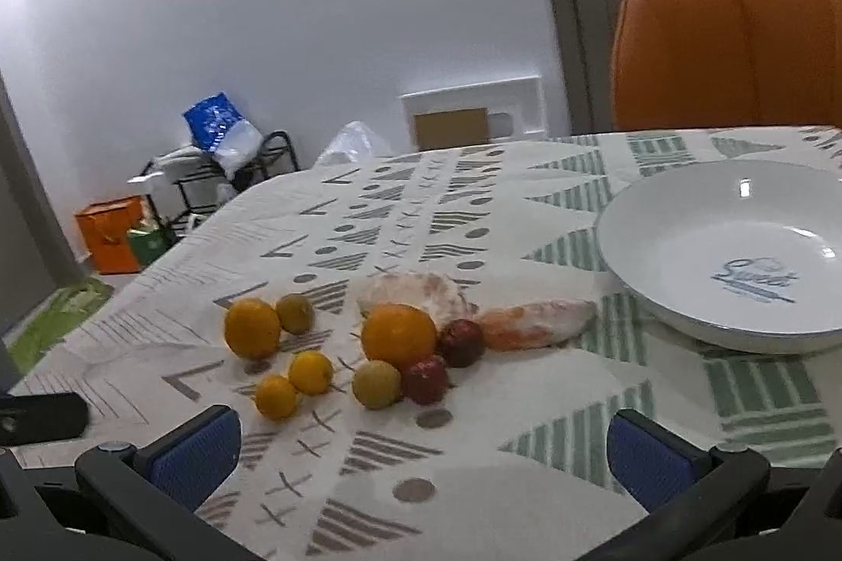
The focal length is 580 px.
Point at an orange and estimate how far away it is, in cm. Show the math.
Pixel: (397, 334)
Opposite edges: (364, 323), (435, 349)
Apparent size = √((435 - 364)² + (349 - 323)²) = 76 px
Physical size ≈ 4.1 cm
Distance = focal length × physical size / apparent size = 580 × 4.1 / 76 = 31.3 cm
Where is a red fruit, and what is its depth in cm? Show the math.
Pixel: (427, 382)
Opposite edges: (403, 386), (448, 377)
Apparent size = √((448 - 403)² + (386 - 377)²) = 46 px
Physical size ≈ 2.4 cm
Distance = focal length × physical size / apparent size = 580 × 2.4 / 46 = 30.3 cm
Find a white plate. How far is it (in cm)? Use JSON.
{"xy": [756, 257], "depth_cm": 32.2}
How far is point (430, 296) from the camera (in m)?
0.354
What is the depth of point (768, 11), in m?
0.670
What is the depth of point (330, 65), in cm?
185.7
